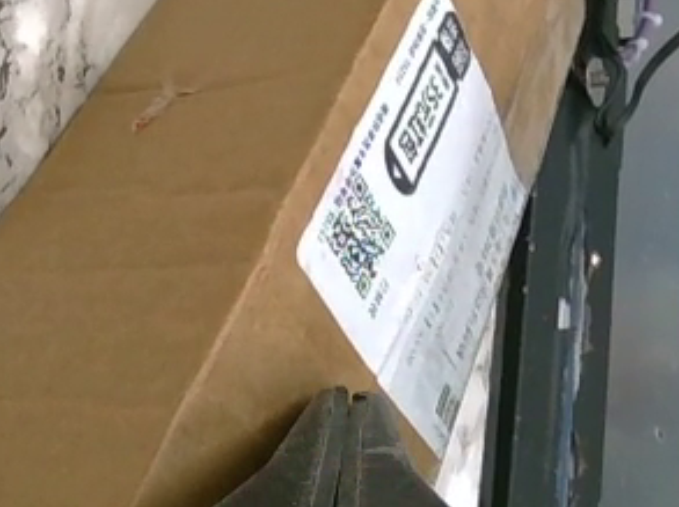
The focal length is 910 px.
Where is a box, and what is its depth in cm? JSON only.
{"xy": [274, 209], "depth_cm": 13.5}
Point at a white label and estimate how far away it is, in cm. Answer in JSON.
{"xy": [404, 248], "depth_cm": 16.3}
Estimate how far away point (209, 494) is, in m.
0.12
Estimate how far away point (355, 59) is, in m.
0.15
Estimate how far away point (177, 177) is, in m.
0.15
